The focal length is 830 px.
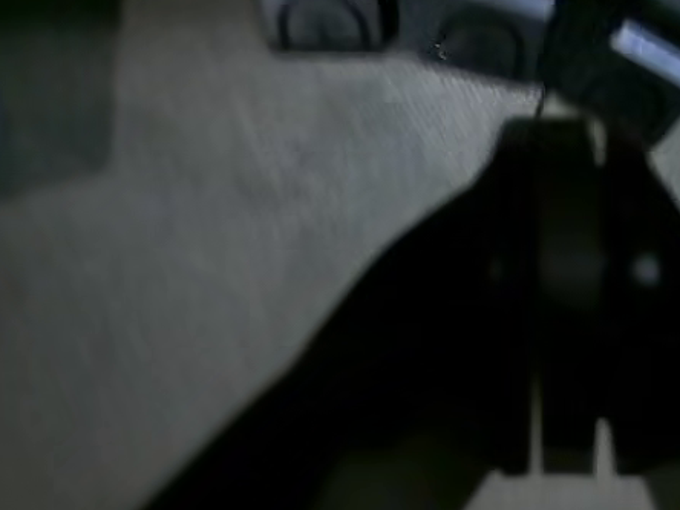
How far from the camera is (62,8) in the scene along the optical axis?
660 mm

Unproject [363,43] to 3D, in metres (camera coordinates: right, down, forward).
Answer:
(0.019, -0.151, 0.603)

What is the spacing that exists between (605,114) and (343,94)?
194 mm

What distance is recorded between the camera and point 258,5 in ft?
2.009

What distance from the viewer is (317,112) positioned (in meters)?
0.644

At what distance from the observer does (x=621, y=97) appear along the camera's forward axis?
574mm

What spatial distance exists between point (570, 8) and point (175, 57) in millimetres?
290

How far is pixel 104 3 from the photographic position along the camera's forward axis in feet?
2.132

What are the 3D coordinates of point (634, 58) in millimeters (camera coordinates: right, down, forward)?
(207, -140, 560)

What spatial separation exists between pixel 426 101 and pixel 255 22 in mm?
133

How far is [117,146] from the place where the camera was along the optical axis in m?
0.701

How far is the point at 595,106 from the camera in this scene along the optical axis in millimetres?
583

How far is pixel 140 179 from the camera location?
0.710m

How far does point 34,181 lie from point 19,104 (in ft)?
0.205

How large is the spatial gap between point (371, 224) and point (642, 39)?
0.836ft

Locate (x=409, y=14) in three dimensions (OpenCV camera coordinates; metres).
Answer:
(0.050, -0.170, 0.591)

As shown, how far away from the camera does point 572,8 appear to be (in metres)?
0.558

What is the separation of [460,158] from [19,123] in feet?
1.107
